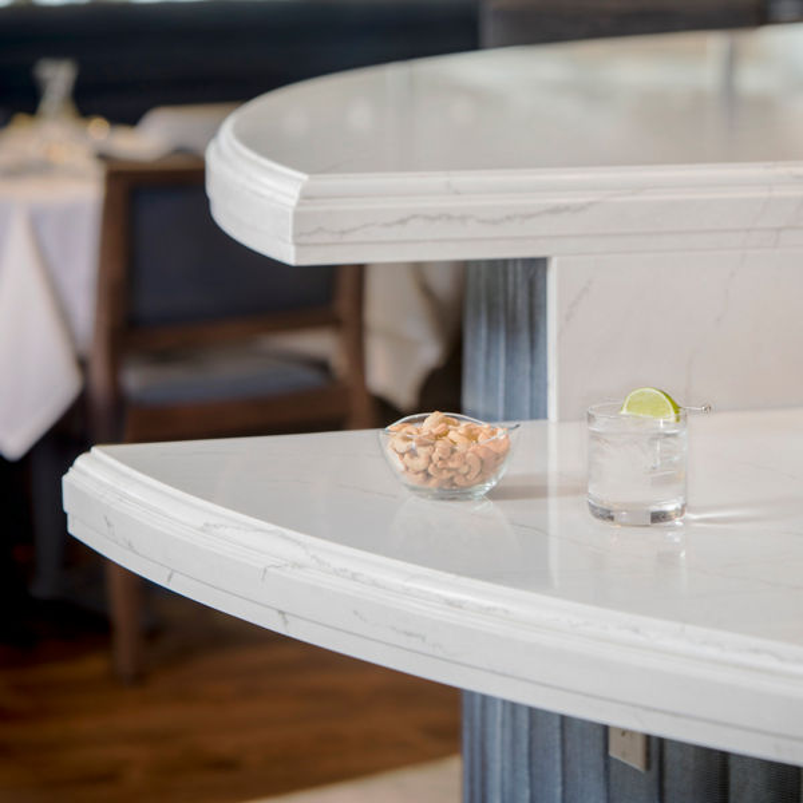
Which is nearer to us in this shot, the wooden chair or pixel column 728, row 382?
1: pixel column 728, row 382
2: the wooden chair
1: pixel column 728, row 382
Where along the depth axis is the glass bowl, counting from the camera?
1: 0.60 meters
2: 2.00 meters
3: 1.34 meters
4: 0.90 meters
2: 2.00 meters
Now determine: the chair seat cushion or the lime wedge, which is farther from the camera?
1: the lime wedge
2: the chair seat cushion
2: the chair seat cushion
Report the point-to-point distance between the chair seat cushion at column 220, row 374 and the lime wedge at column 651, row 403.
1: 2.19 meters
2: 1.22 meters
1: 2.19 meters
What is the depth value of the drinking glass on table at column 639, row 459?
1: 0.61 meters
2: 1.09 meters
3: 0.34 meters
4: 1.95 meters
4: 1.95 meters
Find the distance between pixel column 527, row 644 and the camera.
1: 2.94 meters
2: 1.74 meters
2: 1.74 meters
